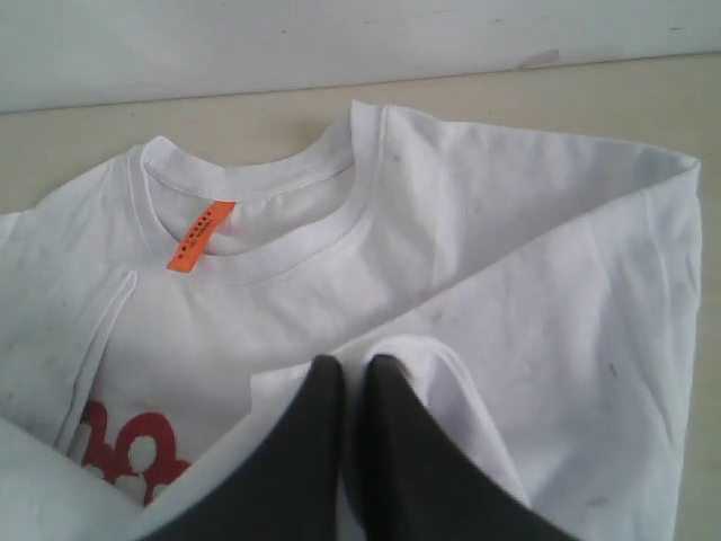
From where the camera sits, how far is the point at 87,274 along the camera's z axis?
0.361 m

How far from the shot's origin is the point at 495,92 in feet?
0.930

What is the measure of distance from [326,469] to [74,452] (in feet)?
0.954

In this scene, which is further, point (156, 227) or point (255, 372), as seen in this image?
point (156, 227)

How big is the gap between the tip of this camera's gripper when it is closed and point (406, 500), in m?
0.054

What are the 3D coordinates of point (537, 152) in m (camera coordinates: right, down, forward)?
(0.081, -0.043, 0.252)

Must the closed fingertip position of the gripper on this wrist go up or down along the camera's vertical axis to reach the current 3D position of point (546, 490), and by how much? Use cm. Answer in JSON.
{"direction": "down", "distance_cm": 5.6}

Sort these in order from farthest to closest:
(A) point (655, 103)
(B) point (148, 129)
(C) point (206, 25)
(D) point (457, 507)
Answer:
(B) point (148, 129)
(C) point (206, 25)
(A) point (655, 103)
(D) point (457, 507)

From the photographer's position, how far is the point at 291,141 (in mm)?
336

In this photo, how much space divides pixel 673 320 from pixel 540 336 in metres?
0.046

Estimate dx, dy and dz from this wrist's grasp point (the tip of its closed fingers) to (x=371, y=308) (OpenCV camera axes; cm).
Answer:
(0.6, -0.3, 14.2)

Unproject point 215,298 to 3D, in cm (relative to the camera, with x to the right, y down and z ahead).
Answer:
(-7.9, 2.8, 30.8)

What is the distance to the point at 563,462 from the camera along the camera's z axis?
202 millimetres

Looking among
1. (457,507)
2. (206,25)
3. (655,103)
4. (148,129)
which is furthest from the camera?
(148,129)

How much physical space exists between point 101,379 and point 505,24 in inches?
11.27

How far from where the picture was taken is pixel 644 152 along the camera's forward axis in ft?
0.741

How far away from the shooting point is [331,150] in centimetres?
31.2

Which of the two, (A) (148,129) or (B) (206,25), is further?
(A) (148,129)

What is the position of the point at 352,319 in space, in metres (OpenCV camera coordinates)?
(-0.003, 0.034, 0.264)

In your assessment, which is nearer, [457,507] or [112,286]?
[457,507]

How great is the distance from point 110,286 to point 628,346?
11.40 inches

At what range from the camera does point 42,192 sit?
42.9 centimetres

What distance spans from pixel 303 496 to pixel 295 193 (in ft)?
0.843

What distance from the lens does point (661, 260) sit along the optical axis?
206 millimetres

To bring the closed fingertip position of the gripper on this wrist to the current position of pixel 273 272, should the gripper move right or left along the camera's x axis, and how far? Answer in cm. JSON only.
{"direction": "left", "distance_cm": 4.4}

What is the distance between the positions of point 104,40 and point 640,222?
330 millimetres

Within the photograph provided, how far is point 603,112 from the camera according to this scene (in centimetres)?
25.2
